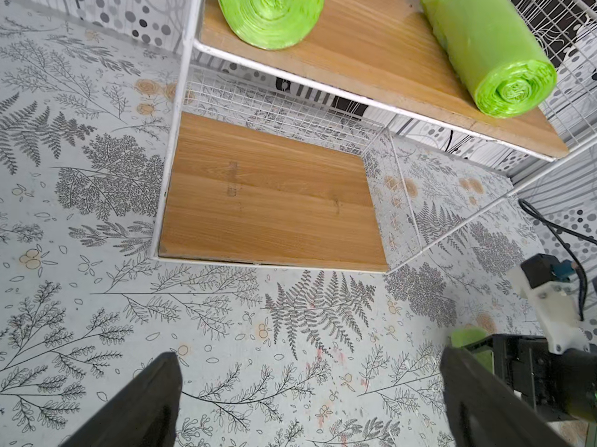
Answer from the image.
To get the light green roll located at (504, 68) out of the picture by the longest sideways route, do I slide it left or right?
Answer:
left
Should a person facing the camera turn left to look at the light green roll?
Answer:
yes
